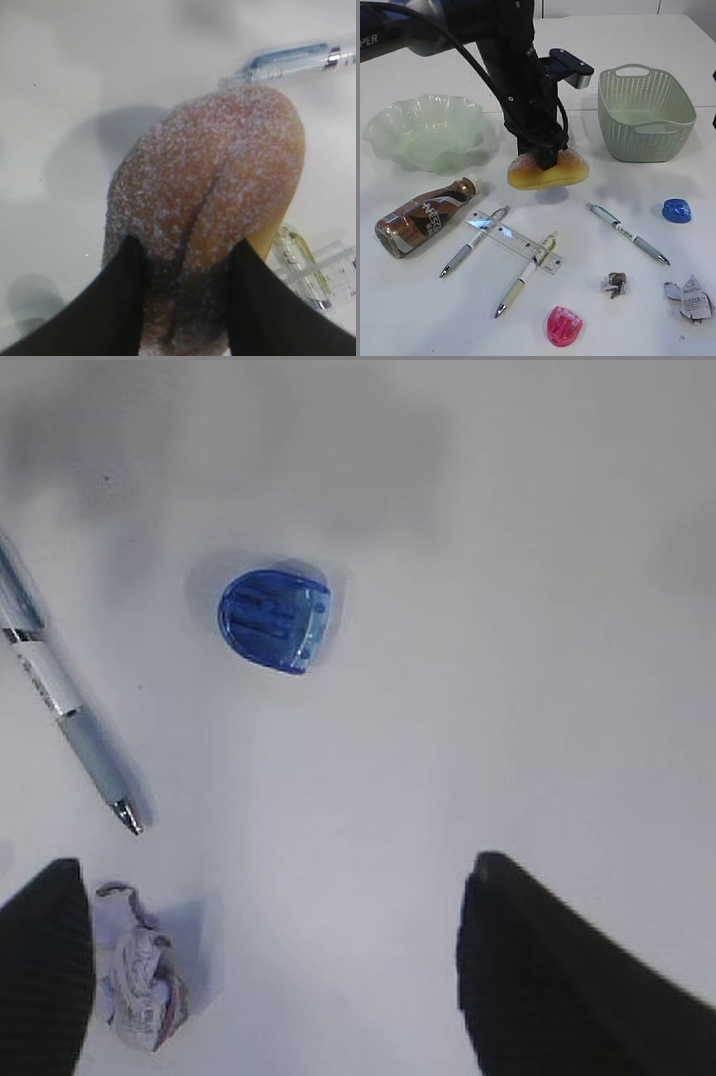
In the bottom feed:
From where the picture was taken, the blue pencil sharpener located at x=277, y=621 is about 297mm away.
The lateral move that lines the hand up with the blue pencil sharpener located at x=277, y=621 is 6mm right.
